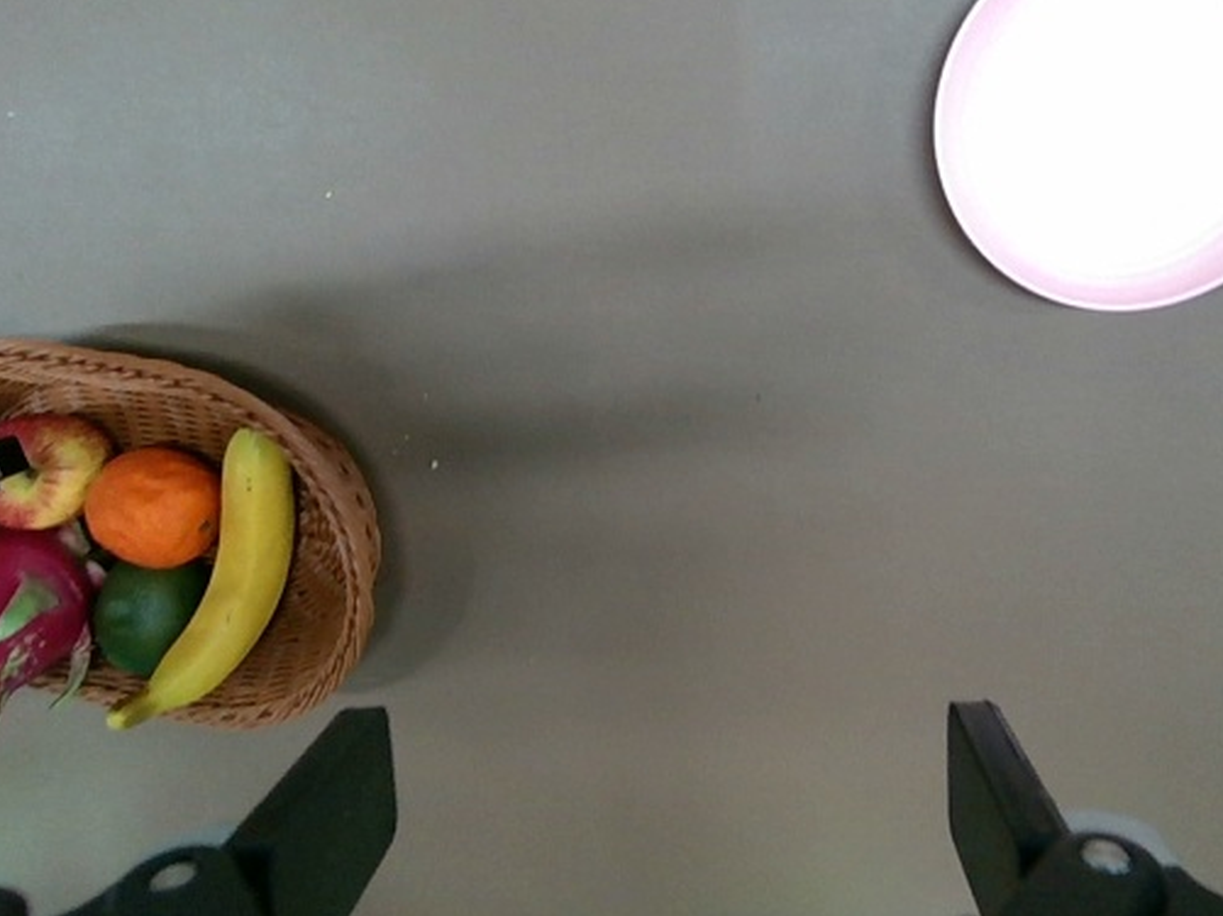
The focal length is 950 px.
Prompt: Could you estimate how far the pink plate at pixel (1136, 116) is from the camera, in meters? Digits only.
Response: 0.491

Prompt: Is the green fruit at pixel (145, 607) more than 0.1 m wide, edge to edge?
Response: no

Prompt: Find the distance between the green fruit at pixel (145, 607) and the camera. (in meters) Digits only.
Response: 0.583

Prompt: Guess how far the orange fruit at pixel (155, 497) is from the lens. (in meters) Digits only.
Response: 0.560

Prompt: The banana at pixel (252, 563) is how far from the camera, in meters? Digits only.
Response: 0.584

